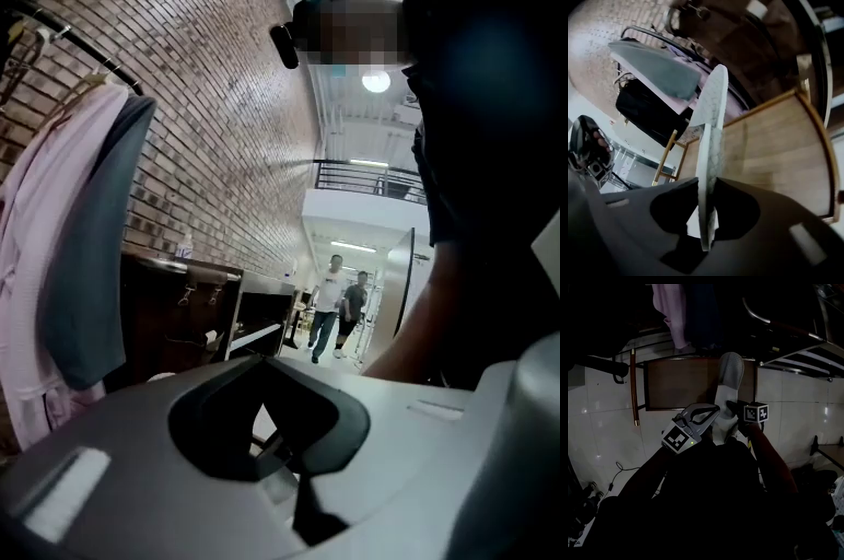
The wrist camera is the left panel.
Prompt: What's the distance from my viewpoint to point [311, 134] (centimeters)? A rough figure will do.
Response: around 288 centimeters

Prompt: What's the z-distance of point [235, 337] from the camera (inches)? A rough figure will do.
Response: around 27 inches

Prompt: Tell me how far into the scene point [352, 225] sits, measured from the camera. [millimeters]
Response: around 3155 millimeters

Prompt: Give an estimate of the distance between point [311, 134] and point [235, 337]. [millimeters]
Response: around 4114 millimeters

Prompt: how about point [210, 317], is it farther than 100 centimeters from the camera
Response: no

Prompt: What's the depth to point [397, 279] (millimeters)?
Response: around 1547 millimeters

